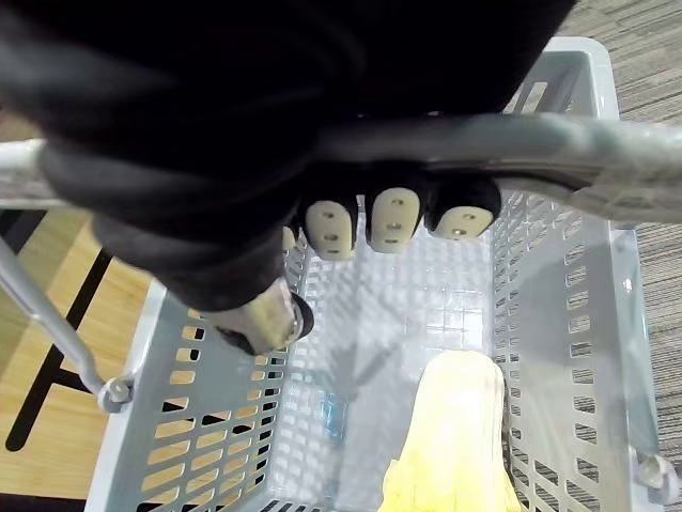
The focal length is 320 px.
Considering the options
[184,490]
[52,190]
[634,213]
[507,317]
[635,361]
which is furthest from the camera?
[507,317]

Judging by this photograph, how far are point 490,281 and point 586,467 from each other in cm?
19.1

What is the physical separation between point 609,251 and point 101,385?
0.844ft

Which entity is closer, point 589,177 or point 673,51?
point 589,177

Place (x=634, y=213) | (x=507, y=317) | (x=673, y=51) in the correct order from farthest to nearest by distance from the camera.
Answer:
(x=673, y=51)
(x=507, y=317)
(x=634, y=213)

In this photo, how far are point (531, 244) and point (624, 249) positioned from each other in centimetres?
9.5

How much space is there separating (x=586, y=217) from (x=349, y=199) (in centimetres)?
14.6

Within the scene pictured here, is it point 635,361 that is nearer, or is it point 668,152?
point 668,152

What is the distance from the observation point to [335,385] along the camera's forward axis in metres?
0.323

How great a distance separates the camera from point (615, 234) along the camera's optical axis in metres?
0.144

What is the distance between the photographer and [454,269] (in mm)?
336

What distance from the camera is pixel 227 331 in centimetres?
8.9

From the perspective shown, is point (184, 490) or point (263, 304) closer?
point (263, 304)

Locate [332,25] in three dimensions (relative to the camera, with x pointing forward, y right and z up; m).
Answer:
(0.049, -0.001, 0.034)

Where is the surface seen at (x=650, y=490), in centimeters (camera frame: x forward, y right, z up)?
(10.9, 10.9, -8.2)

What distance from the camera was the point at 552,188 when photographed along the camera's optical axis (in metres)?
0.076

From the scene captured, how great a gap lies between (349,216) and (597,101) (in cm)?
16.6

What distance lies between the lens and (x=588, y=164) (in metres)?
0.068

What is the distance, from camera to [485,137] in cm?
6.9

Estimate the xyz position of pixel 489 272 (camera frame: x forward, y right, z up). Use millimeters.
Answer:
(325, 147, -16)

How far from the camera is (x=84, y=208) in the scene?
0.184ft

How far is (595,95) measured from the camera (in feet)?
0.557
